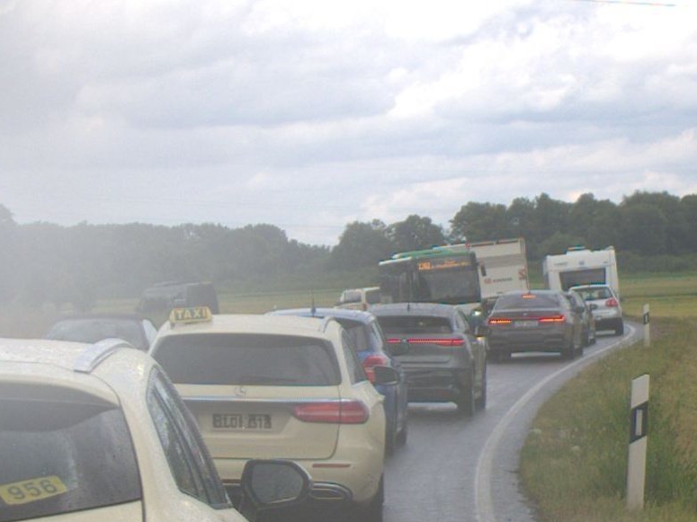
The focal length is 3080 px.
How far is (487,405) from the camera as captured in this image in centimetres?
4069

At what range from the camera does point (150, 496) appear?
655cm

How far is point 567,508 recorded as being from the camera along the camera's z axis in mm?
22809

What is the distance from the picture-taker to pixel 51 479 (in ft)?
23.5

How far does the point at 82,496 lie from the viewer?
6.55m

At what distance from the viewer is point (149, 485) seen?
656 cm

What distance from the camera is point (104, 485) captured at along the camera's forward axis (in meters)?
6.55

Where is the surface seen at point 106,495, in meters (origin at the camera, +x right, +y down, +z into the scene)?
(-0.51, 0.49, 6.46)

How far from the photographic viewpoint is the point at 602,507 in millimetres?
21936

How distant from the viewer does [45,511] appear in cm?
642
